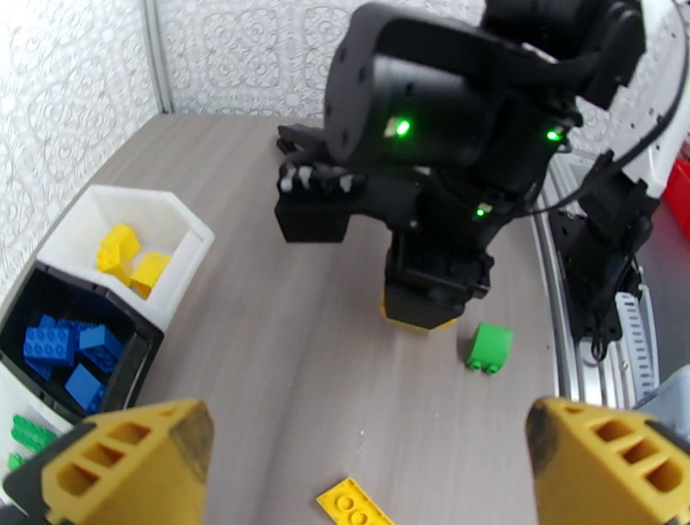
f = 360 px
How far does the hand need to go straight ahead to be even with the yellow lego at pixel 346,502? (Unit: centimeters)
4.6cm.
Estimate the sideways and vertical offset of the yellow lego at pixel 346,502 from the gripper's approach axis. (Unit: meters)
0.013m to the left / 0.173m down.
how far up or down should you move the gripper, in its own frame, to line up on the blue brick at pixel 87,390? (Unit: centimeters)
12.2cm down.
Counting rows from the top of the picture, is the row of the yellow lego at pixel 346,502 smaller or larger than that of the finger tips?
Larger.
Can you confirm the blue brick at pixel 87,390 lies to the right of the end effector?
No.
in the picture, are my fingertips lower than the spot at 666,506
No.
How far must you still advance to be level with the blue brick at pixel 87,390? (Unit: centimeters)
8.1cm.
